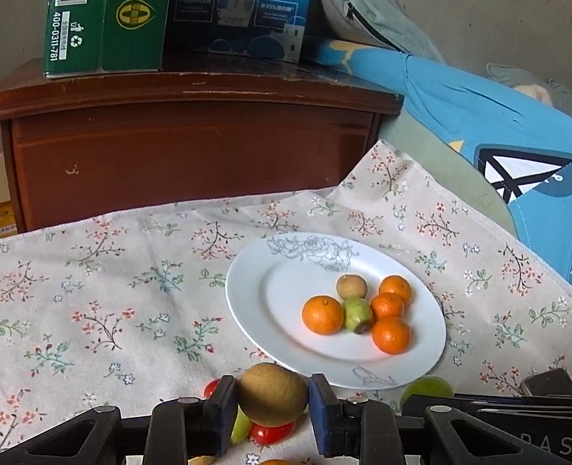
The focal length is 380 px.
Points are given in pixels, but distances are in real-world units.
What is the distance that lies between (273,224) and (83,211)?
0.712ft

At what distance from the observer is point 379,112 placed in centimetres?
47.1

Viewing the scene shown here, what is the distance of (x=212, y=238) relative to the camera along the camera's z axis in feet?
1.280

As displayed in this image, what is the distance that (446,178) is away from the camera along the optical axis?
1.394ft

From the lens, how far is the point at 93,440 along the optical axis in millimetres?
68

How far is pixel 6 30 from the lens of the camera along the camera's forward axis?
505 mm

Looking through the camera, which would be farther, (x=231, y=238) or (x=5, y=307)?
(x=231, y=238)

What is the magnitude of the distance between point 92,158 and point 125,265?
11.9 cm

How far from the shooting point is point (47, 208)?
34.8cm

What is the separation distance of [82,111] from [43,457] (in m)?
0.342

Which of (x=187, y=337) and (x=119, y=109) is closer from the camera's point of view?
(x=187, y=337)

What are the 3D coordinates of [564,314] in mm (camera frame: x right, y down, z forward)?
(280, 70, 303)

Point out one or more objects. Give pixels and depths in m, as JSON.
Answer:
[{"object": "wooden cabinet", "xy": [194, 154], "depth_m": 0.405}, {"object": "brown kiwi", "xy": [271, 394], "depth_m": 0.131}, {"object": "blue cushion", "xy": [521, 164], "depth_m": 0.335}, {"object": "white plate", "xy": [276, 297], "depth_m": 0.331}]

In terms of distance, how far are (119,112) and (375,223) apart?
33.1cm

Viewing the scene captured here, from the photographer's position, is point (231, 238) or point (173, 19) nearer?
point (231, 238)

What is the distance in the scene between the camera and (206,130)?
0.395 meters

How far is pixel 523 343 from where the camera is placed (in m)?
0.338

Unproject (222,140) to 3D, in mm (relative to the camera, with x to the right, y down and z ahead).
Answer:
(-69, -103, 413)
